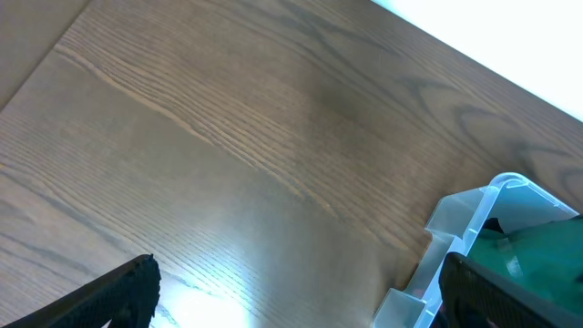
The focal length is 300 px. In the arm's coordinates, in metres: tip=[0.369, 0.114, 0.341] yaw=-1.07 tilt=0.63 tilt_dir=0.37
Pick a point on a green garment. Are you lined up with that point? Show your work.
Green garment: at (533, 255)
Where the gripper would land if lowered straight down: (268, 226)
Offset right in the image ≈ 0.297 m
Offset up in the image ≈ -0.027 m
Image right, in the arm's axes = (cos(yaw), sin(yaw)) = (cos(-1.07), sin(-1.07)) = (0.480, -0.877)
Image up, in the arm's axes = (-sin(yaw), cos(yaw)) = (0.877, 0.480)
Move = offset right × image right + offset up × image up = 0.297 × (0.480, -0.877) + (-0.027) × (0.877, 0.480) = (0.119, -0.273) m
Goal = tip + move = (0.369, 0.114) + (0.119, -0.273) = (0.488, -0.159) m
Distance to move = √(0.119² + (-0.273)²) = 0.298 m
Lined up (within 0.02 m)? 0.298 ≥ 0.02, so no
